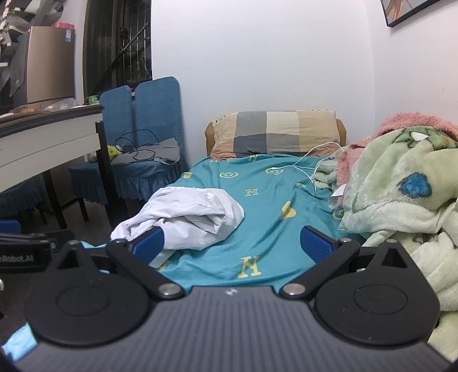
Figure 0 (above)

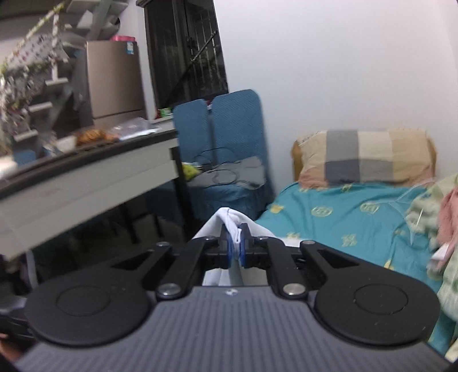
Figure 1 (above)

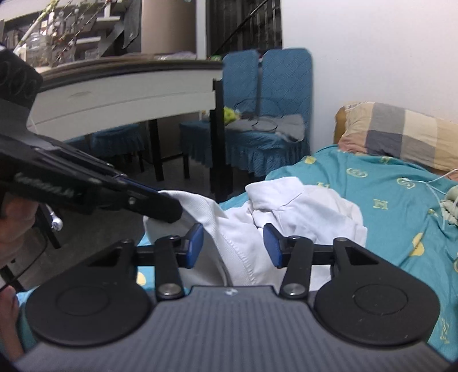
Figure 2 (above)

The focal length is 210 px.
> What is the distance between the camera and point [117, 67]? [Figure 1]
It's roughly 153cm from the lens.
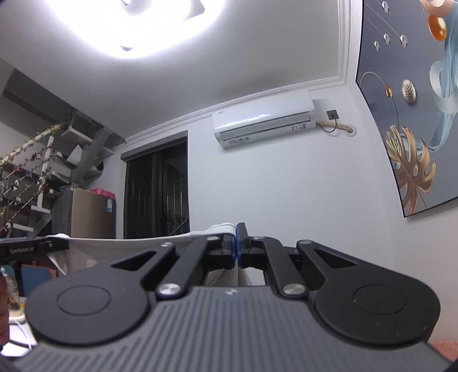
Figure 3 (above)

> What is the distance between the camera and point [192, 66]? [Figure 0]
I'd say 125cm.
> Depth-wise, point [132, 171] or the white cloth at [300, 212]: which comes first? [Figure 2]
The white cloth at [300, 212] is nearer.
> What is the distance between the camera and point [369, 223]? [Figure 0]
It's roughly 28cm from the lens.
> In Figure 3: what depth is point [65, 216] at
154cm from the camera.
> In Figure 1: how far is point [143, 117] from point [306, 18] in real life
It comes to 162cm.
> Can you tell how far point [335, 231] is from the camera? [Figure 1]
Its depth is about 57cm.
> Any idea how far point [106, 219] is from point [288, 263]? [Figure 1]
Looks like 195cm.
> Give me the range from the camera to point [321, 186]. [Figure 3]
Somewhere near 138cm.
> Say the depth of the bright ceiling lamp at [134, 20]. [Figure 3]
I'd say 88cm.
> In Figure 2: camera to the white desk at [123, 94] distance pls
That's 54cm.
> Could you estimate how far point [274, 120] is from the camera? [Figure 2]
118cm.
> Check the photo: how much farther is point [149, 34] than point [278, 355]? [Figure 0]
Depth difference is 123cm.
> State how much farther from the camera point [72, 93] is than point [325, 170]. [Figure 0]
75cm behind.
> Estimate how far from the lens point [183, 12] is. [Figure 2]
About 150cm from the camera.
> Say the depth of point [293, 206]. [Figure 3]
Looks like 142cm.
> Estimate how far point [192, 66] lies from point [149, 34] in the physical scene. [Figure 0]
I get 53cm.
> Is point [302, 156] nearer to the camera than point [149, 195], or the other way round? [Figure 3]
Point [302, 156] is nearer.
